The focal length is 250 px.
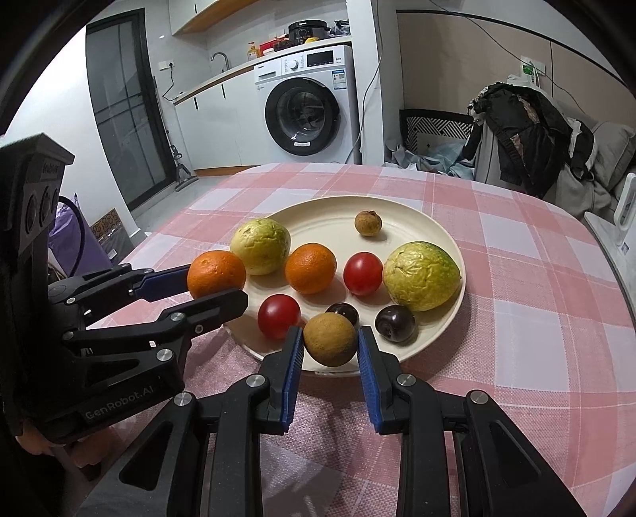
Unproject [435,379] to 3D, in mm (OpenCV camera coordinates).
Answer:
(68, 67, 135)

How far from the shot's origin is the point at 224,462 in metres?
0.042

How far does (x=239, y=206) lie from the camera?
1.109 feet

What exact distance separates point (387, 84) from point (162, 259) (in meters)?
1.386

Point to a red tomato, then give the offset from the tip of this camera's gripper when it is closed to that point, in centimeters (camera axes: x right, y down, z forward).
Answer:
(362, 273), offset (2.2, -3.8, 4.4)

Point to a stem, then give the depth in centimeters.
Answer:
(372,212), 22.9 centimeters

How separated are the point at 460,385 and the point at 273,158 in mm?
1635

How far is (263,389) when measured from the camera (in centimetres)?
7.4

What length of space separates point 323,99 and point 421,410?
136.1 cm

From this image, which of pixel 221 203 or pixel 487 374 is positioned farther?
pixel 221 203

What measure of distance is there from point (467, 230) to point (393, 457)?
0.785 ft

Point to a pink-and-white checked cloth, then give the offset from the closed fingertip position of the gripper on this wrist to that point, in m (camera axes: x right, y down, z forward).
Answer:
[517, 255], offset (0.204, -0.058, 0.078)

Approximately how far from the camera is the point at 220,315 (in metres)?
0.121

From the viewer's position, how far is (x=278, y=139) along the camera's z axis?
1.298 meters

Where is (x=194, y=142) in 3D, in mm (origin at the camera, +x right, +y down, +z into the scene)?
(-1307, -1283, 1833)

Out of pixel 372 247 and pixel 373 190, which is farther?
pixel 373 190

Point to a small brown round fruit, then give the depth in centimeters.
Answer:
(330, 339), 11.2 centimeters

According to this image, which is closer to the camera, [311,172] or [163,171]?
[311,172]

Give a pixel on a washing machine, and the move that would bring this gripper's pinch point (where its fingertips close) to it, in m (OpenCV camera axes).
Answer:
(309, 107), offset (-0.124, -1.064, 1.114)

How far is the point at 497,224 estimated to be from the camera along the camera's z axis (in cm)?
24.9

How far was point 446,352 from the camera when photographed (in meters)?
0.148

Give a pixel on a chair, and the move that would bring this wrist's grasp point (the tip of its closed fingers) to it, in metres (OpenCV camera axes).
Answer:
[489, 154], offset (0.690, -0.560, 0.664)

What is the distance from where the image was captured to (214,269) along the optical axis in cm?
13.7
